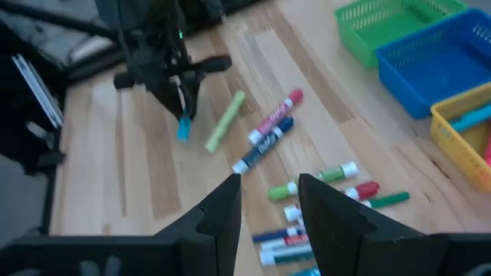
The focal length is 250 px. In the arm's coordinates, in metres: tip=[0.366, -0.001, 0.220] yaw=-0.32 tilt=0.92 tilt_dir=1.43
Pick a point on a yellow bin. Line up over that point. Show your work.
Yellow bin: pixel (462, 146)
Spot straight below the gripper: (297, 248)
Error right in the picture ≈ 0.190 m
Error up in the picture ≈ 0.091 m
Picture right, in the arm's axes = (cos(yaw), sin(yaw)) = (cos(-0.32), sin(-0.32)) = (0.949, -0.315)
Picture up, in the arm's axes = (-sin(yaw), cos(yaw)) = (0.315, 0.949)
Move = error right * picture right + error up * picture up = 0.190 * (0.949, -0.315) + 0.091 * (0.315, 0.949) = (0.209, 0.027) m
Target = tip + move = (0.366, -0.001) + (0.209, 0.027) = (0.575, 0.026) m
Length of the move = sqrt(0.209^2 + 0.027^2) = 0.211 m
Lined up before moving (within 0.02 m)? 0.211 >= 0.02, so no
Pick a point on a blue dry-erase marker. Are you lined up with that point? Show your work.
Blue dry-erase marker: pixel (271, 137)
Spot straight below the gripper: (297, 248)
Error right in the picture ≈ -0.022 m
Error up in the picture ≈ 0.154 m
Picture right, in the arm's axes = (cos(yaw), sin(yaw)) = (cos(-0.32), sin(-0.32)) = (0.949, -0.315)
Picture up, in the arm's axes = (-sin(yaw), cos(yaw)) = (0.315, 0.949)
Move = error right * picture right + error up * picture up = -0.022 * (0.949, -0.315) + 0.154 * (0.315, 0.949) = (0.028, 0.153) m
Target = tip + move = (0.366, -0.001) + (0.028, 0.153) = (0.394, 0.152) m
Length of the move = sqrt(0.028^2 + 0.153^2) = 0.156 m
Lined up (within 0.02 m)? 0.156 >= 0.02, so no
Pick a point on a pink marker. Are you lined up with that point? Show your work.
Pink marker: pixel (277, 115)
Spot straight below the gripper: (297, 248)
Error right in the picture ≈ -0.011 m
Error up in the picture ≈ 0.192 m
Picture right, in the arm's axes = (cos(yaw), sin(yaw)) = (cos(-0.32), sin(-0.32)) = (0.949, -0.315)
Picture up, in the arm's axes = (-sin(yaw), cos(yaw)) = (0.315, 0.949)
Move = error right * picture right + error up * picture up = -0.011 * (0.949, -0.315) + 0.192 * (0.315, 0.949) = (0.050, 0.186) m
Target = tip + move = (0.366, -0.001) + (0.050, 0.186) = (0.416, 0.185) m
Length of the move = sqrt(0.050^2 + 0.186^2) = 0.193 m
Lined up (within 0.02 m)? 0.193 >= 0.02, so no
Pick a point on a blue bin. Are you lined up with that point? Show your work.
Blue bin: pixel (435, 62)
Spot straight below the gripper: (297, 248)
Error right in the picture ≈ 0.238 m
Error up in the picture ≈ 0.258 m
Picture right, in the arm's axes = (cos(yaw), sin(yaw)) = (cos(-0.32), sin(-0.32)) = (0.949, -0.315)
Picture up, in the arm's axes = (-sin(yaw), cos(yaw)) = (0.315, 0.949)
Move = error right * picture right + error up * picture up = 0.238 * (0.949, -0.315) + 0.258 * (0.315, 0.949) = (0.307, 0.170) m
Target = tip + move = (0.366, -0.001) + (0.307, 0.170) = (0.673, 0.169) m
Length of the move = sqrt(0.307^2 + 0.170^2) = 0.351 m
Lined up (within 0.02 m)? 0.351 >= 0.02, so no
